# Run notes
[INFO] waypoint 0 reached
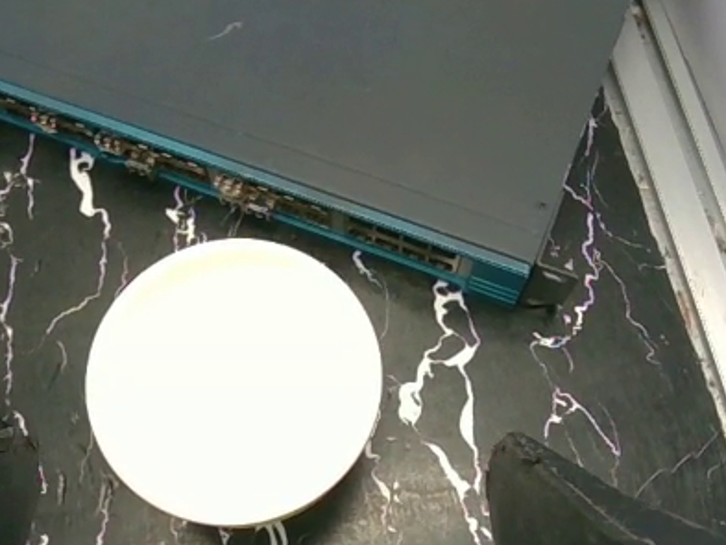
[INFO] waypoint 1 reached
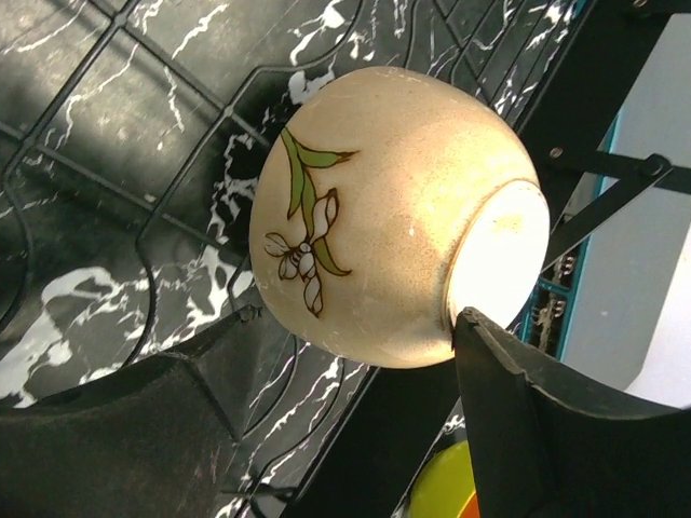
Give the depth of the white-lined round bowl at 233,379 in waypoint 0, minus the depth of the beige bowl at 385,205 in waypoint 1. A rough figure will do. 19 centimeters
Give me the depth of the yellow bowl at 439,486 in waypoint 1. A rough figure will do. 34 centimeters
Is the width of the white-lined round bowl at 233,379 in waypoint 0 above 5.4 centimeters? yes
